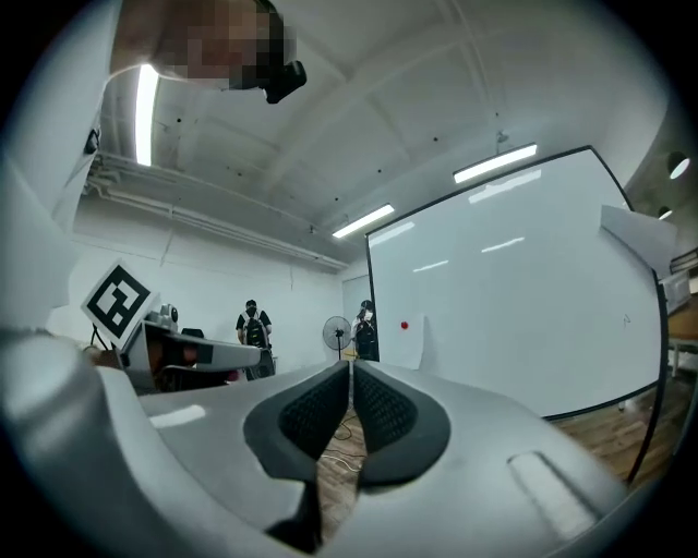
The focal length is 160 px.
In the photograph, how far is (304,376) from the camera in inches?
3.20

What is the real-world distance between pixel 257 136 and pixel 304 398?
2.941 m

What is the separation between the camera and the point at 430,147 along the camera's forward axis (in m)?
2.127

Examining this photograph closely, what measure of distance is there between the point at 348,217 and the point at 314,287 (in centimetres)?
176.8

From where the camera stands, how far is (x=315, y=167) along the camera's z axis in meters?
2.468

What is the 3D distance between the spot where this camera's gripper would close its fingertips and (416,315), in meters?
0.586

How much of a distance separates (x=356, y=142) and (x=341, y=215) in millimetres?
1732

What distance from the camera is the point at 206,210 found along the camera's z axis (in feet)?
7.137

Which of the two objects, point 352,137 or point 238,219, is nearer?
point 352,137

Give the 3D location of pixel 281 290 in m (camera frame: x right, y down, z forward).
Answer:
(-1.366, 0.271, 3.194)

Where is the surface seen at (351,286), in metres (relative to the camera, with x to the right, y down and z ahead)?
(0.054, 0.221, 4.001)

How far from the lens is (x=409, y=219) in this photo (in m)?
0.698

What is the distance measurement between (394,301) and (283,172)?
2870 mm

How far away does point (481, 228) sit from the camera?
1.593 feet

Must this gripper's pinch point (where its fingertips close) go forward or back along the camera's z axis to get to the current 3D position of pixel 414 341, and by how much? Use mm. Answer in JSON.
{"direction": "forward", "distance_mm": 495}

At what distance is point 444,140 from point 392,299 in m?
2.912

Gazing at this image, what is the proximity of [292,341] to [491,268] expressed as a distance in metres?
3.336

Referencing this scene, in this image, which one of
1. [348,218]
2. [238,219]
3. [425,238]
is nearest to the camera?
[425,238]

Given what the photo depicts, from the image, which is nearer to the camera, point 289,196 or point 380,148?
point 380,148

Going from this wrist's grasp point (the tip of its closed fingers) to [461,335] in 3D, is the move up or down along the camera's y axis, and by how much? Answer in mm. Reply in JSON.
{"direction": "down", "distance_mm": 147}

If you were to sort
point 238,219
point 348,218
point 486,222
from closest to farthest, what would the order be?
point 486,222
point 238,219
point 348,218

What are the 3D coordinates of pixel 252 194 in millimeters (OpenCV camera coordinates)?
(-1864, -1589, 2716)

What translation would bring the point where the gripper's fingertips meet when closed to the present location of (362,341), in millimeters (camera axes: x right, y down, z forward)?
(172, 758, 1878)

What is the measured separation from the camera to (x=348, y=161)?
243.2cm

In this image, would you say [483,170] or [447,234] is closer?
[447,234]

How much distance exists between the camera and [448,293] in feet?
1.781

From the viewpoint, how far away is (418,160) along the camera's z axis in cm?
238.4
